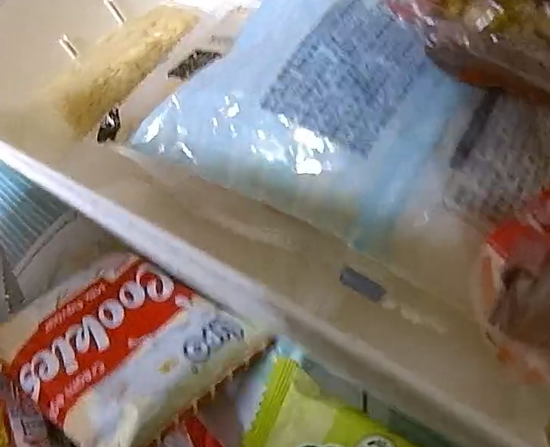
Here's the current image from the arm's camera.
depth from camera for the spot at column 196, row 90
Answer in mm. Roughly is fine.

108

What distance separates the spot at column 196, row 90 from the spot at column 510, row 169, in mm? Roughly is fine.

72

Where along the depth axis is the spot at column 487, row 117, counting from the camera, in mm? Roughly is fine.

88

How much distance separates the camera from the spot at column 322, row 156, in mm? Roughly is fine.

93

